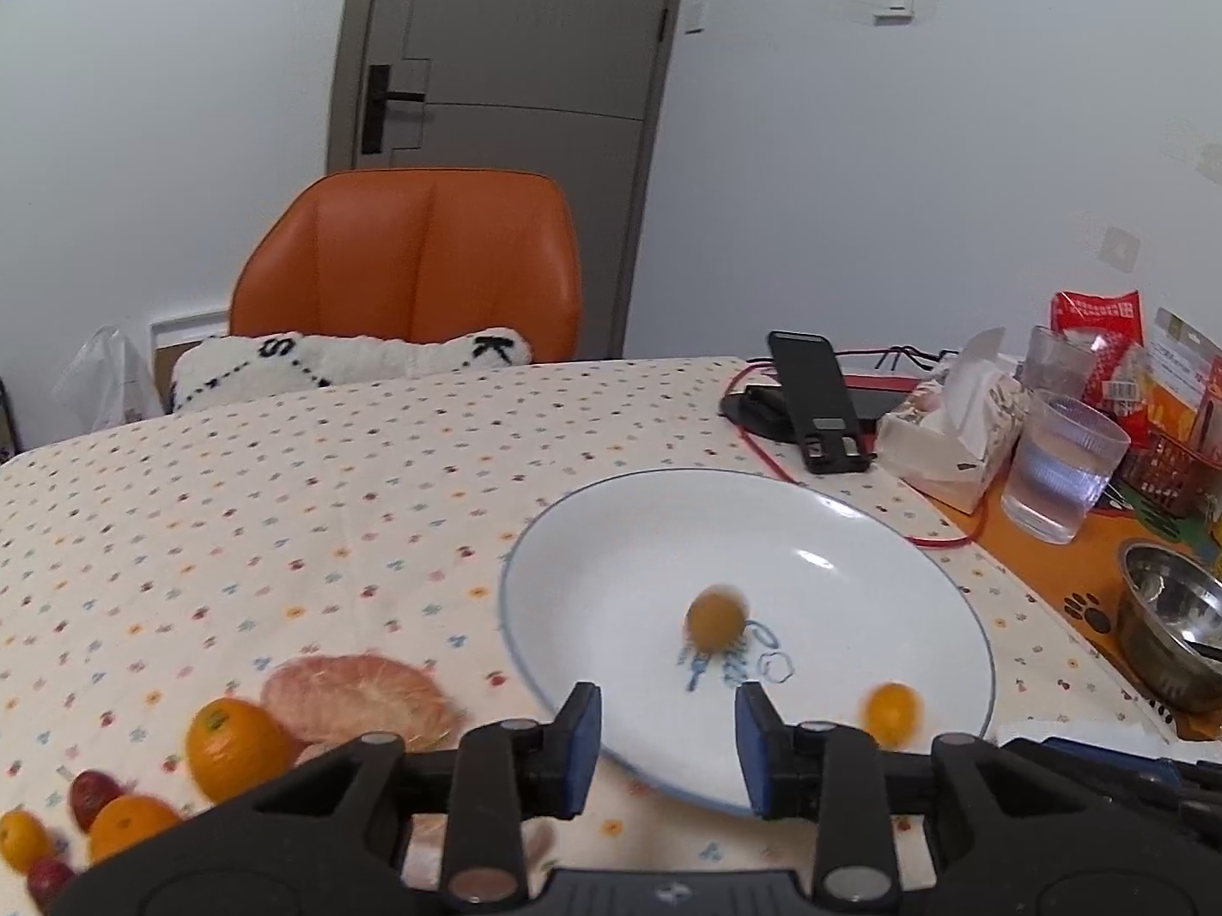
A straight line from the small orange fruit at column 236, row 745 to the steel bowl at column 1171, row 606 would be 20.6 inches long.
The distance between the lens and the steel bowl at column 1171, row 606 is 13.6 inches.
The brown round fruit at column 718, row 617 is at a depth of 10.2 inches.
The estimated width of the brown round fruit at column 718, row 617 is 1.1 inches.
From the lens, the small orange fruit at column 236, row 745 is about 6.5 inches away.
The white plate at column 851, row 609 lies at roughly 12.1 inches from the camera.
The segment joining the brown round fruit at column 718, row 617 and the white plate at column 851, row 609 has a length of 3.3 inches.
